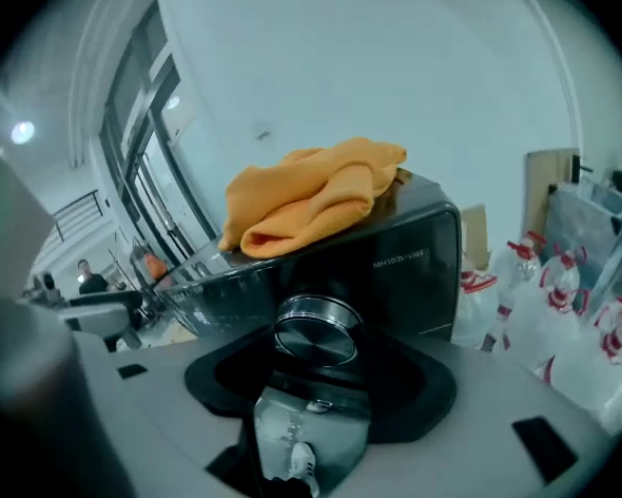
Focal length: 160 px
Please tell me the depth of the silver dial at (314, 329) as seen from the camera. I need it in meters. About 0.098m from the camera.
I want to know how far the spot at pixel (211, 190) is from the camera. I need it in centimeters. About 145.6cm from the camera.
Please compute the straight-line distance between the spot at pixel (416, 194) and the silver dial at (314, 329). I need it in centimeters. The distance is about 11.0cm.
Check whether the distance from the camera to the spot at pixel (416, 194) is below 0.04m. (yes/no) no
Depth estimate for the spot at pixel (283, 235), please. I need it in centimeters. It's roughly 10.5cm from the lens.
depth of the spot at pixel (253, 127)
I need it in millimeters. Approximately 735mm.
